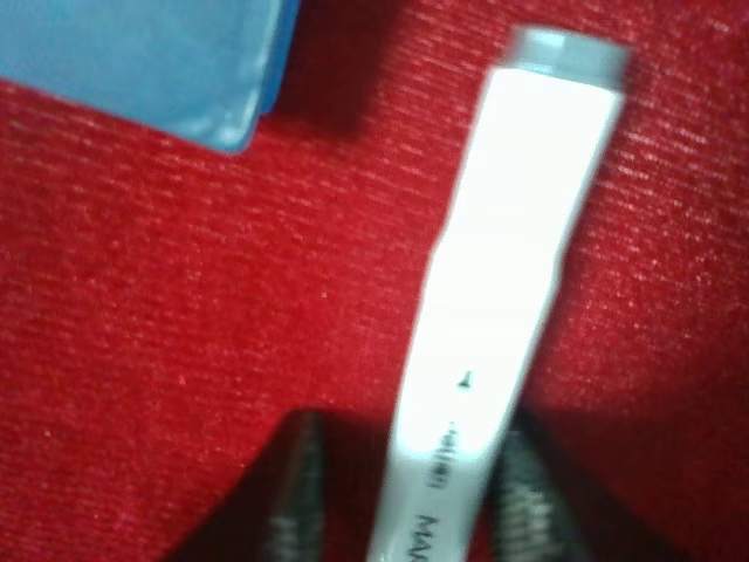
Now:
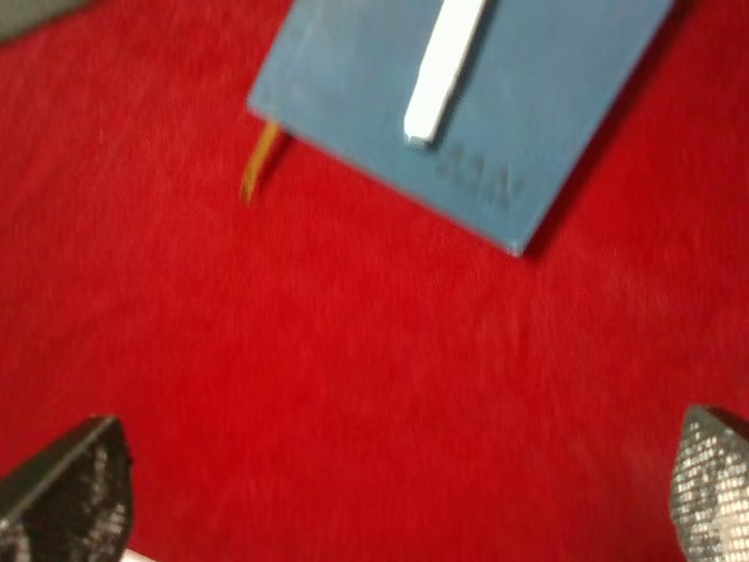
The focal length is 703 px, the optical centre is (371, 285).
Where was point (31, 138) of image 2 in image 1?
out of view
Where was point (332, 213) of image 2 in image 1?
out of view
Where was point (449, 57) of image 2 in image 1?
out of view
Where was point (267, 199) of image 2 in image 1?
out of view
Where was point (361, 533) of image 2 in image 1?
out of view
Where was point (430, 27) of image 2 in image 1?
out of view
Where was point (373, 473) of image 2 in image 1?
out of view
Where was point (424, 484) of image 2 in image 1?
out of view
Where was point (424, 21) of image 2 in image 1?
out of view
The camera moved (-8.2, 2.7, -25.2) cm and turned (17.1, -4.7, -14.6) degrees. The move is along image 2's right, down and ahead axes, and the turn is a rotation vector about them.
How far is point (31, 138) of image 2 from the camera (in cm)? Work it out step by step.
Same point in image 1: out of view, so can't triangulate
Depth: about 39.0 cm
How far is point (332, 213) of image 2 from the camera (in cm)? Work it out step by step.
Same point in image 1: out of view, so can't triangulate
Depth: about 36.4 cm
